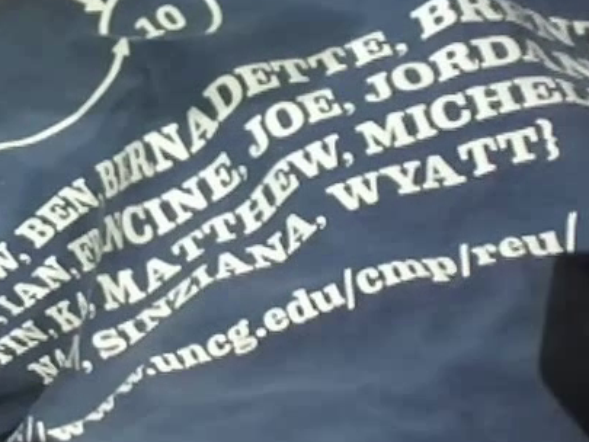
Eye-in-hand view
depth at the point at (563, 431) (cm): 34.9
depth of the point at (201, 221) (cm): 28.4
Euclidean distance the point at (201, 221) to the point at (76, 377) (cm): 6.5
